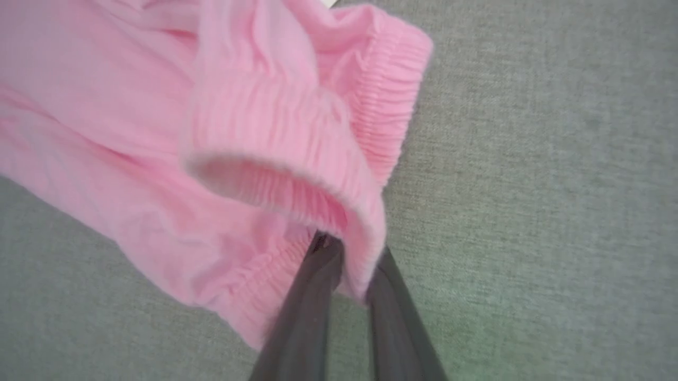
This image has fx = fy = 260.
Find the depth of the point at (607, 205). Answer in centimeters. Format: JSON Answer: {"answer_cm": 8.8}
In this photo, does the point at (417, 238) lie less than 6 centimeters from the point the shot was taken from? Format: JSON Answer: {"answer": false}
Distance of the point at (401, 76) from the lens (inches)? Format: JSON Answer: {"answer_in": 3.7}
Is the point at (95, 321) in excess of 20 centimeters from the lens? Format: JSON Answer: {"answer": false}
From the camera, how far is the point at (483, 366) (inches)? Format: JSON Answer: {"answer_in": 3.6}
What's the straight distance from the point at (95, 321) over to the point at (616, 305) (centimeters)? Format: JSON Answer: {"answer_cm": 21.3}
